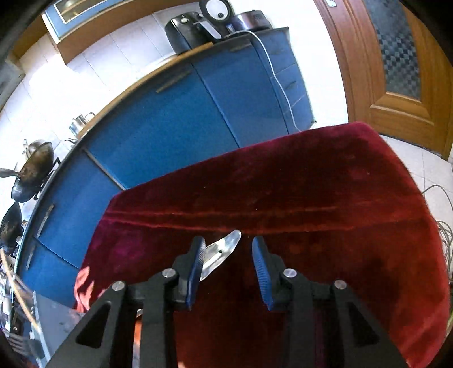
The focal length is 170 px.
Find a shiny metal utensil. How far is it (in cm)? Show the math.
Pixel: (221, 253)
Edges: (209, 245), (224, 260)
Size in pixels = √((224 - 209)² + (260 - 245)²) = 21 px
Actual size ≈ 1.9 cm
Depth = focal length × actual size / size in pixels = 170 × 1.9 / 21 = 15.4 cm
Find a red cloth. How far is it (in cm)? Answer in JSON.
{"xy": [311, 184], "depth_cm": 15.2}
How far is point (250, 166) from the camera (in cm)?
21.2
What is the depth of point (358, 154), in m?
0.141
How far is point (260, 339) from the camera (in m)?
0.090
